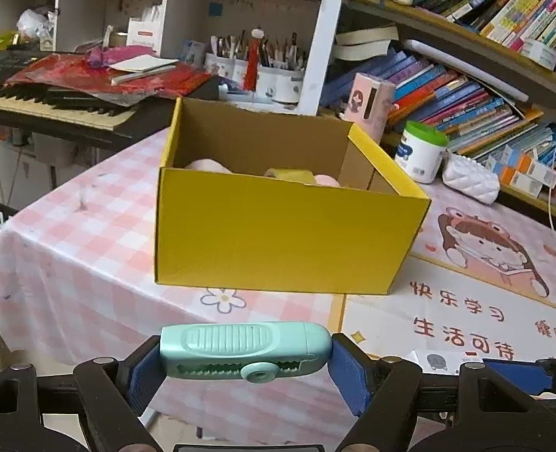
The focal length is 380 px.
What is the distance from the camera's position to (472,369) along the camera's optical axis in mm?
89

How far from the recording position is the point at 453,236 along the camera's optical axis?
0.553 meters

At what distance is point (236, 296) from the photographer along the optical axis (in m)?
0.343

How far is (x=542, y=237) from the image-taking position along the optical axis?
66.6 centimetres

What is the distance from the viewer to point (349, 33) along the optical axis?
0.752 metres

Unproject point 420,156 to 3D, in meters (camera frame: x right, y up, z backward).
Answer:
(0.271, 0.135, -0.684)

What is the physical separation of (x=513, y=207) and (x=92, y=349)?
0.902m

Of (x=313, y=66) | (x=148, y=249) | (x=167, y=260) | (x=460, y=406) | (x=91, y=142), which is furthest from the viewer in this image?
(x=313, y=66)

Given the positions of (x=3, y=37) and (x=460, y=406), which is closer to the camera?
(x=460, y=406)

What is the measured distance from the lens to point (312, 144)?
507 mm

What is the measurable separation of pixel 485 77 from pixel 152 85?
70.8cm

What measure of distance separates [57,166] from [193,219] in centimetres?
106.6

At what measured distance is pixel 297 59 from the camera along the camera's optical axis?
95.2 cm

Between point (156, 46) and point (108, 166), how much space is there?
0.541 metres

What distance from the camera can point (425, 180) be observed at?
0.705 m

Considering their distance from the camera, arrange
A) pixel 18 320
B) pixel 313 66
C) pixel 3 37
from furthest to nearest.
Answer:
1. pixel 3 37
2. pixel 313 66
3. pixel 18 320

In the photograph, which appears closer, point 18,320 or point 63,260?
point 63,260

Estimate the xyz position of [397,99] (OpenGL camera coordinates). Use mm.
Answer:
(275, 291, -813)

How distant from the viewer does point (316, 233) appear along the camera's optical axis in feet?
1.073

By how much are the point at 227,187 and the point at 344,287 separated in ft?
0.531

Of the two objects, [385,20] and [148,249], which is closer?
[148,249]

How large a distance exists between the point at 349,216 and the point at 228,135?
229 millimetres

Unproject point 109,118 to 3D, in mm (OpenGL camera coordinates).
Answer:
(-303, 201, -631)
